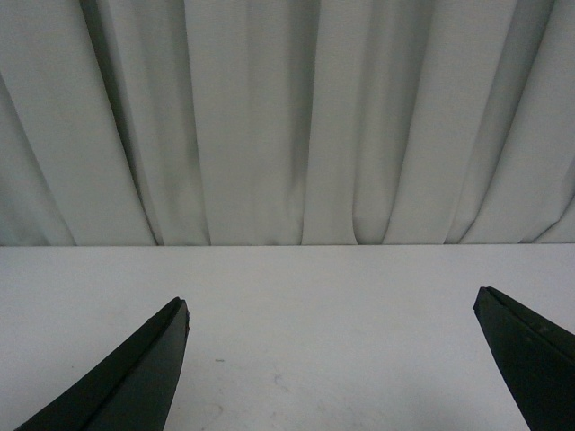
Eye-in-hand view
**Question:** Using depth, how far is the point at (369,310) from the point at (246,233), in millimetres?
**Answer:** approximately 218 millimetres

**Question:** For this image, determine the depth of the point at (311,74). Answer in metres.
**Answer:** approximately 0.419 metres

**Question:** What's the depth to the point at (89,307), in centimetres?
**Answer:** approximately 46.2 centimetres

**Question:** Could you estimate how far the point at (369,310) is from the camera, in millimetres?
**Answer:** approximately 458 millimetres

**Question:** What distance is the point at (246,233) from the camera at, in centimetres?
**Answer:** approximately 55.7 centimetres

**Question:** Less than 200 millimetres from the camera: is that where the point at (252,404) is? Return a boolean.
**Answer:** false

